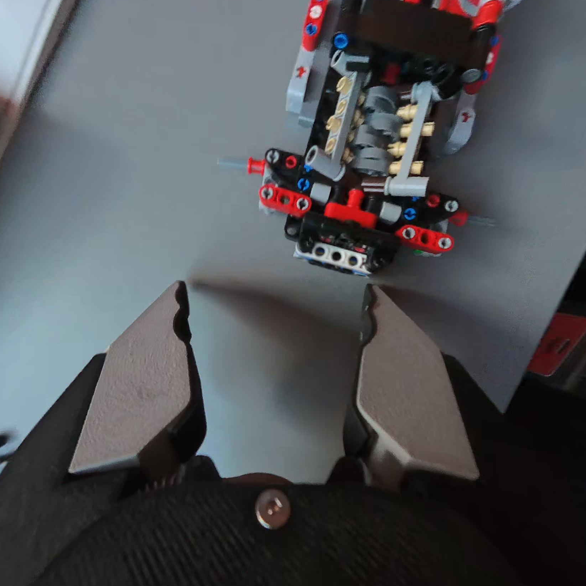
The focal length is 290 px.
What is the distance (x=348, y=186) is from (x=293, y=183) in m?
0.03

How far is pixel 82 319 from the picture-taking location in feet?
0.48

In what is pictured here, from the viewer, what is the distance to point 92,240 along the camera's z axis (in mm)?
148

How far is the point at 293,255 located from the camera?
15.4 centimetres

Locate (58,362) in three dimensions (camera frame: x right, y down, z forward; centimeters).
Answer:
(-12.7, 3.8, 14.4)

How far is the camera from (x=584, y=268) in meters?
0.27

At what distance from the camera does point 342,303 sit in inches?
6.10

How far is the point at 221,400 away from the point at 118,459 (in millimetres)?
95

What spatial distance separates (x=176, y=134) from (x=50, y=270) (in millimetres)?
99

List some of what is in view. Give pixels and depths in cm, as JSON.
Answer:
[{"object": "half-built toy brick car", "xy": [371, 144], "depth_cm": 12.8}, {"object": "grey table", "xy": [119, 188], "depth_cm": 15.0}]

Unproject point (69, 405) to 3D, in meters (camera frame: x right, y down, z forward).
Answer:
(-0.056, 0.028, 0.067)

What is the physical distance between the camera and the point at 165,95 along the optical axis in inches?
6.03

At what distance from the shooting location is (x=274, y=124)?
156 millimetres

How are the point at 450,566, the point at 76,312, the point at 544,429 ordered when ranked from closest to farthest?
the point at 450,566
the point at 76,312
the point at 544,429

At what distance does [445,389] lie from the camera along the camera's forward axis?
78 millimetres

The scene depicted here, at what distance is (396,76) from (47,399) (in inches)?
8.92

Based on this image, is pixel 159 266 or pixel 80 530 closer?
pixel 80 530

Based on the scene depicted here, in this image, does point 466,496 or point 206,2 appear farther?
point 206,2
